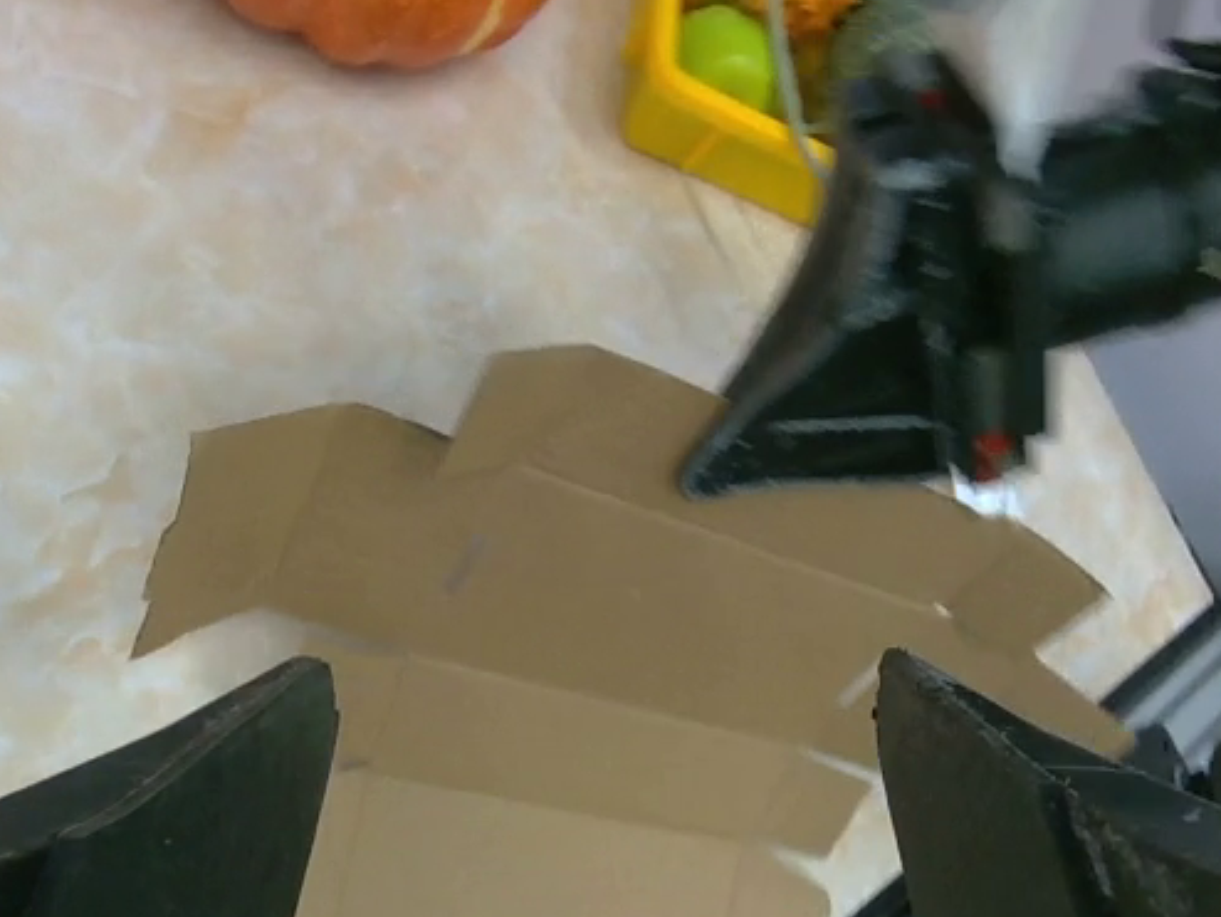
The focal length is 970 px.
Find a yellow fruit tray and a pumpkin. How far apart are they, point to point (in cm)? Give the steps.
Yellow fruit tray: pixel (683, 122), depth ≈ 50.9 cm
Pumpkin: pixel (369, 11), depth ≈ 39.6 cm
Offset across the image ≈ 14.0 cm
Depth offset = 50.9 - 39.6 = 11.3 cm
Distance = sqrt(offset across the image^2 + depth offset^2) = sqrt(14.0^2 + 11.3^2) = 18.0 cm
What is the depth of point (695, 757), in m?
0.404
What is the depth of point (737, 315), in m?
0.539
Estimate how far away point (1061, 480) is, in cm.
64.0
